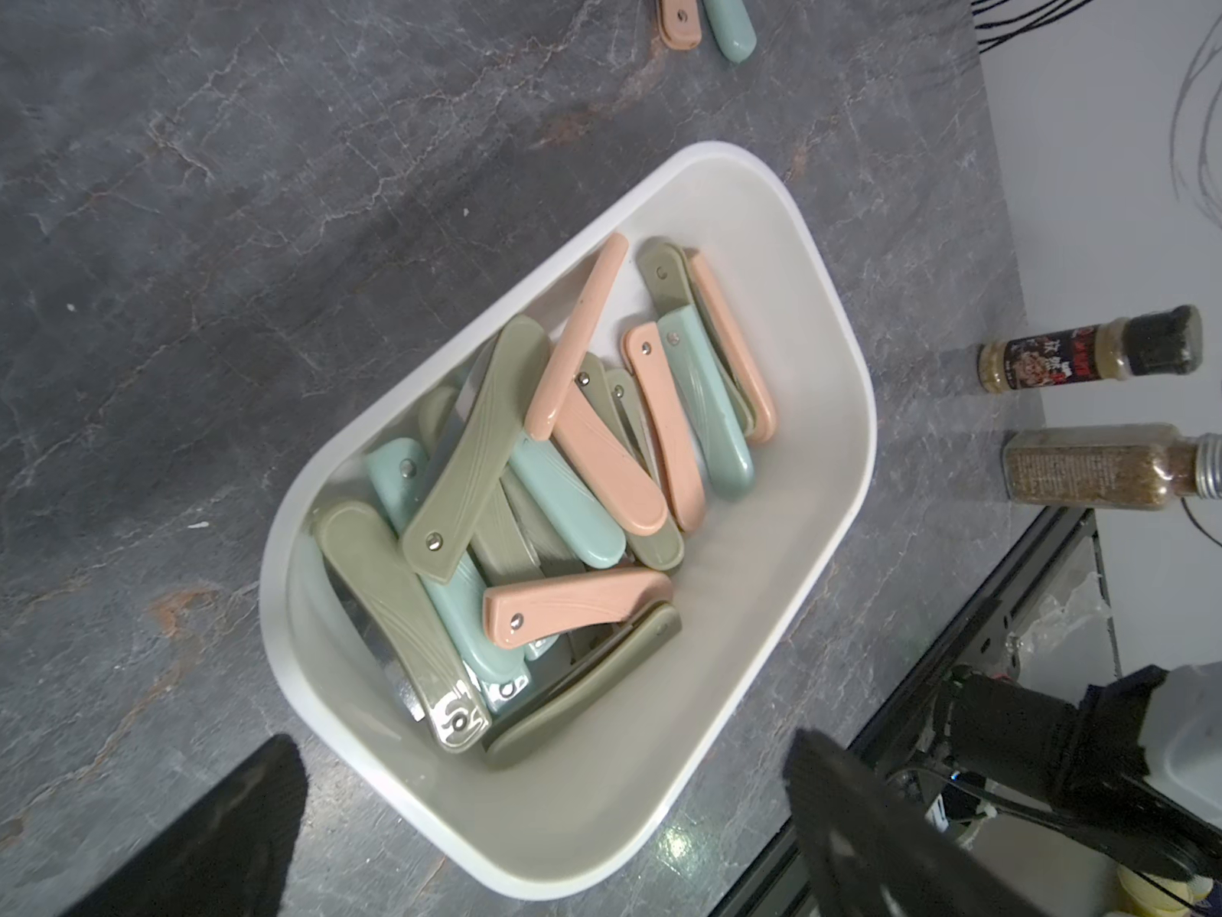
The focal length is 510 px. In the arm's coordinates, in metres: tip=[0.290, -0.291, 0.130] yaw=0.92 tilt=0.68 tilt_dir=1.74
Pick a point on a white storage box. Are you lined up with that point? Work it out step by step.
White storage box: pixel (545, 824)
Spot straight below the gripper: (407, 620)
Offset right in the image ≈ 0.042 m
Offset up in the image ≈ -0.067 m
Image right, in the arm's axes = (cos(yaw), sin(yaw)) = (cos(0.92), sin(0.92)) = (0.606, 0.796)
Image up, in the arm's axes = (-sin(yaw), cos(yaw)) = (-0.796, 0.606)
Move = offset right × image right + offset up × image up = 0.042 × (0.606, 0.796) + (-0.067) × (-0.796, 0.606) = (0.079, -0.007) m
New position = tip + move = (0.290, -0.291) + (0.079, -0.007) = (0.369, -0.298) m
Distance to move = √(0.079² + (-0.007)²) = 0.079 m
Lined up (within 0.02 m)? 0.079 ≥ 0.02, so no
